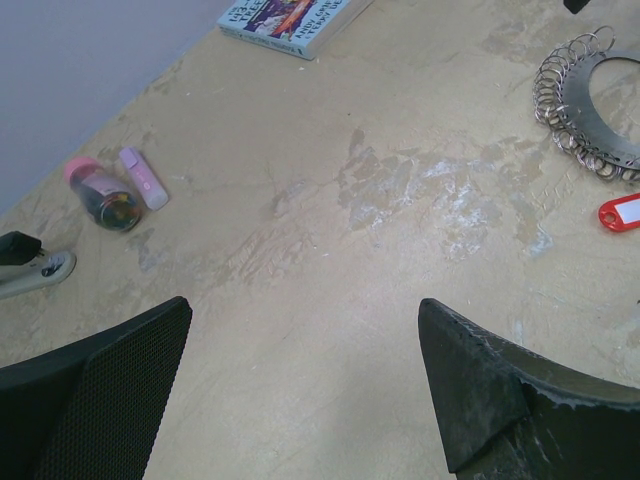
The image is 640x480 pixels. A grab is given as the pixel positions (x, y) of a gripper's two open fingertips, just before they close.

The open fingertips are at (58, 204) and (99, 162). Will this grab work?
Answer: No

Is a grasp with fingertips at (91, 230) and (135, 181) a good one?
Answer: Yes

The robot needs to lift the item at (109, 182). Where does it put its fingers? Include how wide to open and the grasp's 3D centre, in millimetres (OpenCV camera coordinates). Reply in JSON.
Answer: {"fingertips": [[85, 218], [126, 173]], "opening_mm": 67, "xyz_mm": [-249, -54, 440]}

